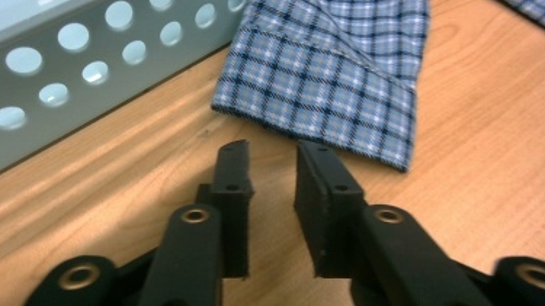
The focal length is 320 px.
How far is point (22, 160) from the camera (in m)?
0.120
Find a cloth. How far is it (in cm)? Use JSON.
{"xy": [324, 60], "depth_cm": 12.1}
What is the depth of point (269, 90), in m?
0.117
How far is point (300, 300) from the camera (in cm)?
10.0
